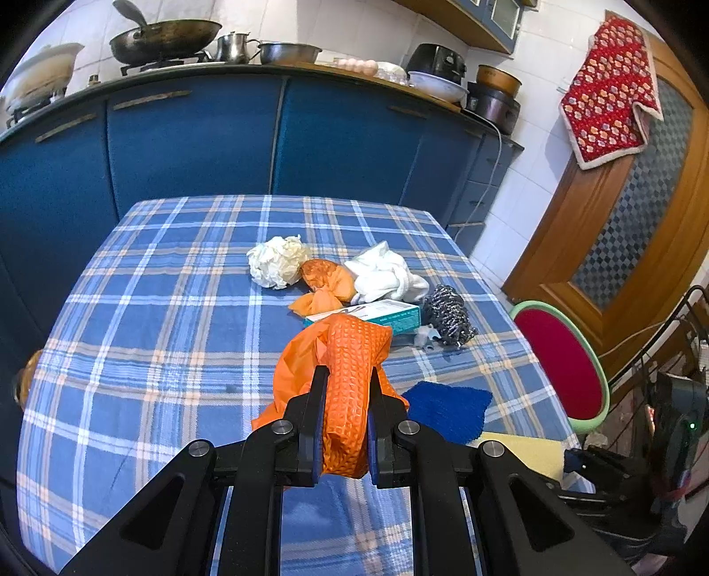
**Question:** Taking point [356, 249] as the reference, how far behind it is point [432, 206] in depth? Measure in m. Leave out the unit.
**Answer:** 0.659

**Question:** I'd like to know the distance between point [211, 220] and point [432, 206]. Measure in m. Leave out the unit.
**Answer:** 0.896

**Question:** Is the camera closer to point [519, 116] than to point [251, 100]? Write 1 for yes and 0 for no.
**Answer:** 0

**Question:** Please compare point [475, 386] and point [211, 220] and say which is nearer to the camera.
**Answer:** point [475, 386]

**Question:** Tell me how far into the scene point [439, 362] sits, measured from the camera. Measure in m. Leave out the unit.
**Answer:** 0.245

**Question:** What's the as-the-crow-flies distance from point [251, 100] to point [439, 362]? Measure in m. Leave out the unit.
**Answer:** 0.581

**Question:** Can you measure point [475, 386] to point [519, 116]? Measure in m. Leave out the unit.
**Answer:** 1.483

